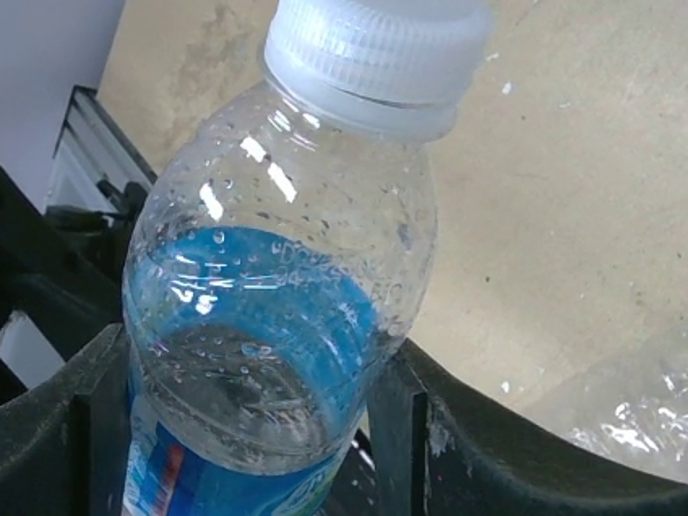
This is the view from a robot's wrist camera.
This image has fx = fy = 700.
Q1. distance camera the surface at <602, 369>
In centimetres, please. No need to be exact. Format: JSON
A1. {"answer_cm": 36}

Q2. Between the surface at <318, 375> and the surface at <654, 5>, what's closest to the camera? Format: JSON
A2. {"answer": "surface at <318, 375>"}

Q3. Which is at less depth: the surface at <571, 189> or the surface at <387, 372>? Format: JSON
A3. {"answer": "surface at <387, 372>"}

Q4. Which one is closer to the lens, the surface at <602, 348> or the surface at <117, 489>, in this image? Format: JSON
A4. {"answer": "surface at <117, 489>"}

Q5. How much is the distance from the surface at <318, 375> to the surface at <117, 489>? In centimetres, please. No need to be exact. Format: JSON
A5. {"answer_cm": 4}

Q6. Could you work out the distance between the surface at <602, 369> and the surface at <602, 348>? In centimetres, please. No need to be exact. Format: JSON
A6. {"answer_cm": 1}

